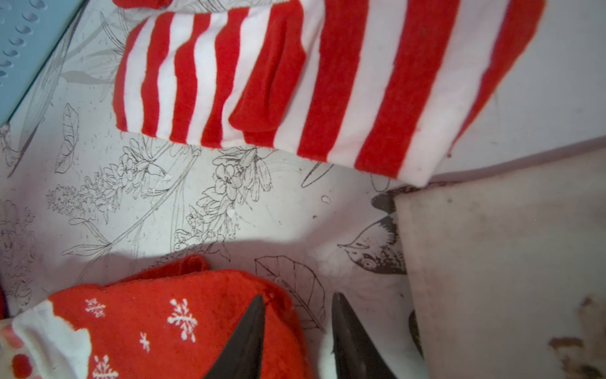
how far is the red-white striped sock at (354, 83) away from the gripper tips
Answer in a sentence.
Right now, the red-white striped sock at (354, 83) is 3.7 inches from the gripper tips.
